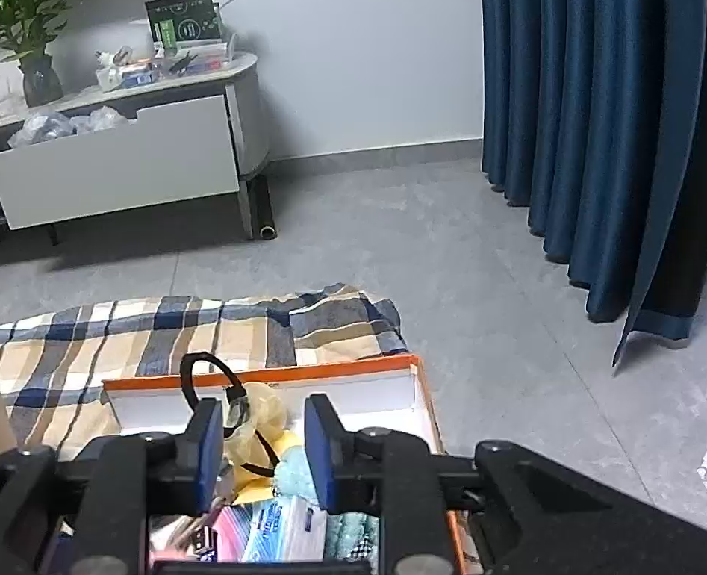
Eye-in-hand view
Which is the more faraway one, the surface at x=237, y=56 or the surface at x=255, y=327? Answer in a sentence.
Of the two, the surface at x=237, y=56 and the surface at x=255, y=327, the farther is the surface at x=237, y=56.
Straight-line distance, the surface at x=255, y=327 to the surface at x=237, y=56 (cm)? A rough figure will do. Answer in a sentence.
The real-world distance between the surface at x=255, y=327 and the surface at x=237, y=56 is approximately 115 centimeters.
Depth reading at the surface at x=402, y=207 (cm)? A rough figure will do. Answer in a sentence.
The distance between the lens and the surface at x=402, y=207 is 156 centimeters.
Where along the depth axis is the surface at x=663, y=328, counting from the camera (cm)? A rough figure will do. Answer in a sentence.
The picture puts the surface at x=663, y=328 at a depth of 96 centimeters.
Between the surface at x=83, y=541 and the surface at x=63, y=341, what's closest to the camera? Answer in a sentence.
Of the surface at x=83, y=541 and the surface at x=63, y=341, the lower depth value goes to the surface at x=83, y=541.
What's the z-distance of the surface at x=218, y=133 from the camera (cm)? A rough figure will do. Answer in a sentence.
The camera sees the surface at x=218, y=133 at a depth of 119 centimeters.
